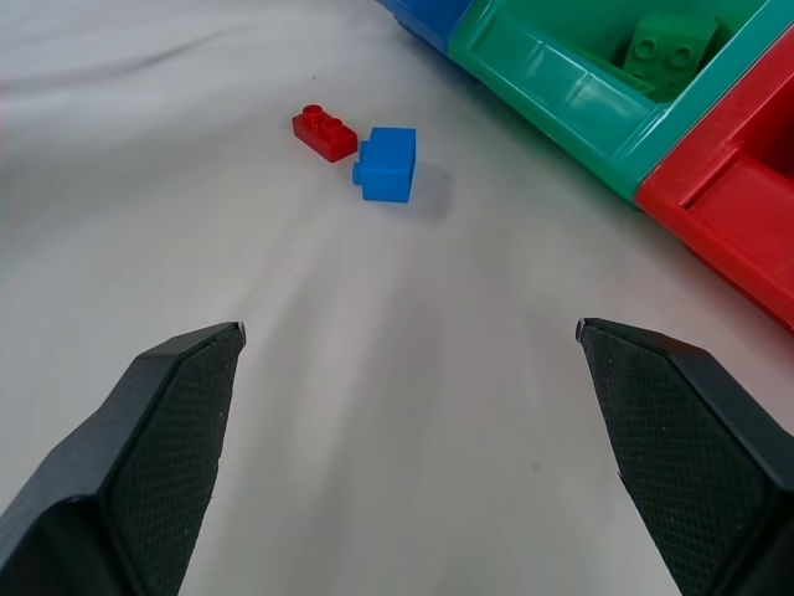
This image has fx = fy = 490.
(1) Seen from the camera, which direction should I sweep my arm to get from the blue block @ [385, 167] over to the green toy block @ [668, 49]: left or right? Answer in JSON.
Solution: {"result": "right"}
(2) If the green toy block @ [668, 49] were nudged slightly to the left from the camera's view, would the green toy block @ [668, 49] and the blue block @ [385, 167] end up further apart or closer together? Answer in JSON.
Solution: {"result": "closer together"}
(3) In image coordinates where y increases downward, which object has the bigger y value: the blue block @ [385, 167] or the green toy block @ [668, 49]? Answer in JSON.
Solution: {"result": "the blue block"}
